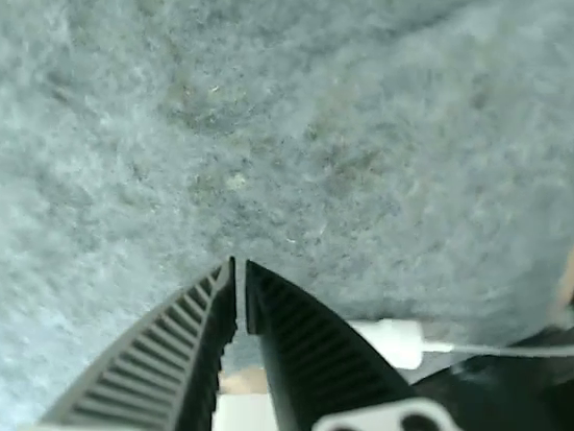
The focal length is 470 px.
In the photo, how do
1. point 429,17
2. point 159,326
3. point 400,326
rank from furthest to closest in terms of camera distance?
point 400,326
point 429,17
point 159,326

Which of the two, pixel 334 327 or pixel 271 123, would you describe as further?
pixel 271 123

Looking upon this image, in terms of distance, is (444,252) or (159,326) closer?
(159,326)

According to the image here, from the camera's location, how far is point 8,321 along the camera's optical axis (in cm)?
23.4

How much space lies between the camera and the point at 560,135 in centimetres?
18.7

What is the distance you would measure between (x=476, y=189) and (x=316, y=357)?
13.0 cm

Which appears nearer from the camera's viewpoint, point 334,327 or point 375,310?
point 334,327

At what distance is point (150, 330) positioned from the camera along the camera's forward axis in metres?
0.101

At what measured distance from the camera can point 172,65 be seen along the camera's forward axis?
17.7cm

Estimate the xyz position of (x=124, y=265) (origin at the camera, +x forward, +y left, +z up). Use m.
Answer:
(0.218, 0.076, -0.023)

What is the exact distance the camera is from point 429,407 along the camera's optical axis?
77 mm

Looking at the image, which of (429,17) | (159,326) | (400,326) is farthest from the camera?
(400,326)

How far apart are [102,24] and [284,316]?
130mm

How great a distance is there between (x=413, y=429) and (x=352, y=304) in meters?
0.151

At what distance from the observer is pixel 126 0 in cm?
16.8

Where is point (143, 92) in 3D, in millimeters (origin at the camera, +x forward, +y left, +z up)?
(182, 56, 47)

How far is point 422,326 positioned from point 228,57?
5.98 inches

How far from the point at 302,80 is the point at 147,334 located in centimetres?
11.5

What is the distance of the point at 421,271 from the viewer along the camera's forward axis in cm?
21.5

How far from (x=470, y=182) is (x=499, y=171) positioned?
0.46 inches

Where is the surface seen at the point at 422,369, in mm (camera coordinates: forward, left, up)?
(242, -70, -79)

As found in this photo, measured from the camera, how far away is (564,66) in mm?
175

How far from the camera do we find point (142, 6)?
169mm
